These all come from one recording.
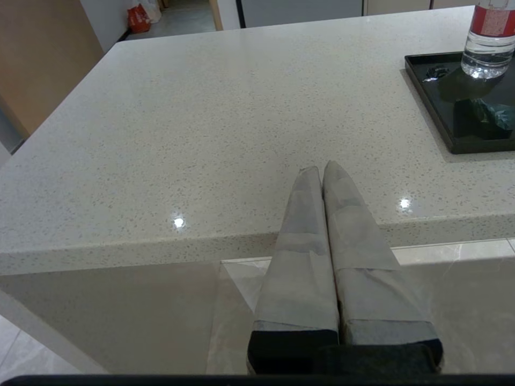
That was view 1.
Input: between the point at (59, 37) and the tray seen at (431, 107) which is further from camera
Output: point at (59, 37)
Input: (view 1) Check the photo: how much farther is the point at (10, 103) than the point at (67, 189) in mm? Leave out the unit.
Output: 1369
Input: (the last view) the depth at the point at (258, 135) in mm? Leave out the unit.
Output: 460
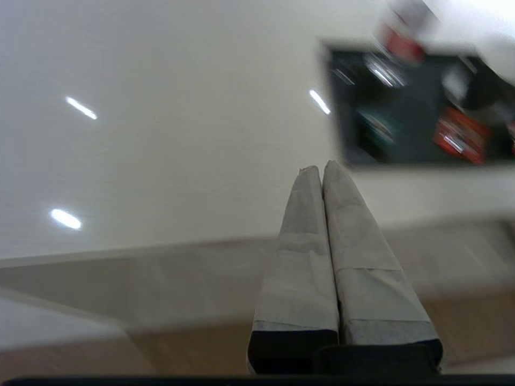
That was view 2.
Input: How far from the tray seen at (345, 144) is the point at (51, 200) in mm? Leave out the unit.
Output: 409
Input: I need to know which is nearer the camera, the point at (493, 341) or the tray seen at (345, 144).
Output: tray seen at (345, 144)
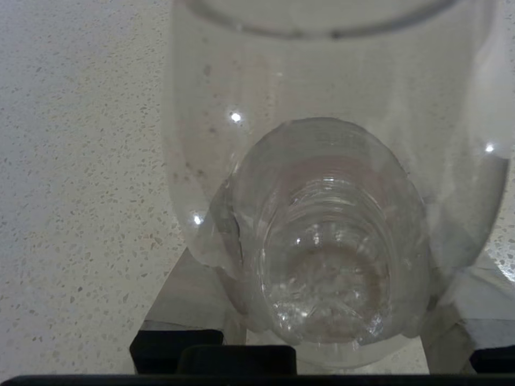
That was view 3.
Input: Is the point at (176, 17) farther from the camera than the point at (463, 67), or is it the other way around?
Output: point at (176, 17)
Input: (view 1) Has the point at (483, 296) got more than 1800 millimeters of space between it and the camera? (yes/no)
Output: No.
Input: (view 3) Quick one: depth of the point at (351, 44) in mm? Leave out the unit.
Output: 288
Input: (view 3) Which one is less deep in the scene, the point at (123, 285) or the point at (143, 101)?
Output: point at (123, 285)
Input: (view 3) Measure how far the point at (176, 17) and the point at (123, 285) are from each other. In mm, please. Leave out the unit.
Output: 257
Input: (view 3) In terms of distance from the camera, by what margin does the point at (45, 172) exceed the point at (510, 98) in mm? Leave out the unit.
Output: 59
